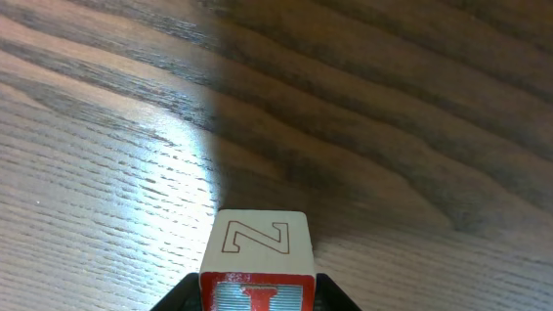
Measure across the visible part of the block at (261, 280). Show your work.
True span ≈ 2.9 cm
Edges: (200, 280), (314, 280)
Apparent span = 314 − 200 = 114 px
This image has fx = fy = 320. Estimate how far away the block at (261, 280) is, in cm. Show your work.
Distance = focal length × true span / apparent span = 320 × 2.9 / 114 = 8.1 cm
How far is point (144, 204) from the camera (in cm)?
10.7
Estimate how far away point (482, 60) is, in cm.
8.3
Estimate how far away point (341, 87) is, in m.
0.09
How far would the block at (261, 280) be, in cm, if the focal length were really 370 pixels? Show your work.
Distance = focal length × true span / apparent span = 370 × 2.9 / 114 = 9.4 cm
